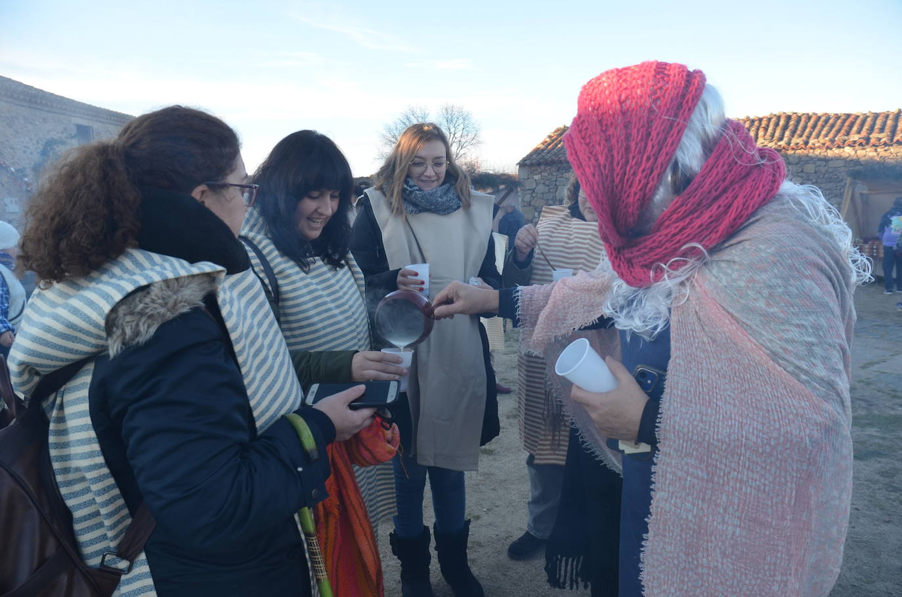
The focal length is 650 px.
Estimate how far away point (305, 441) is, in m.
0.951
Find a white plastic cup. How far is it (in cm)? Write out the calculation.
Pixel: (585, 367)
Edge pixels: (563, 351), (614, 388)
Apparent size = sqrt((614 - 563)**2 + (388 - 351)**2) = 63 px
Actual size ~ 9.8 cm
Depth = focal length * actual size / apparent size = 650 * 9.8 / 63 = 101.1 cm
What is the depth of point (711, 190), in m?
0.960
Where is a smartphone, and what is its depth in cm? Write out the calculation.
Pixel: (364, 401)
Edge pixels: (306, 393), (397, 394)
Apparent size = sqrt((397 - 306)**2 + (394 - 393)**2) = 91 px
Actual size ~ 15.4 cm
Depth = focal length * actual size / apparent size = 650 * 15.4 / 91 = 110.0 cm
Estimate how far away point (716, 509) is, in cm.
91.6
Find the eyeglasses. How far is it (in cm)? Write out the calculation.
Pixel: (245, 190)
Edge pixels: (205, 182), (256, 195)
Apparent size = sqrt((256 - 205)**2 + (195 - 182)**2) = 53 px
Actual size ~ 8.7 cm
Depth = focal length * actual size / apparent size = 650 * 8.7 / 53 = 106.7 cm
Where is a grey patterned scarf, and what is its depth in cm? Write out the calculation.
Pixel: (430, 199)
Edge pixels: (402, 195), (460, 201)
Apparent size = sqrt((460 - 402)**2 + (201 - 195)**2) = 58 px
Actual size ~ 16.6 cm
Depth = focal length * actual size / apparent size = 650 * 16.6 / 58 = 186.0 cm
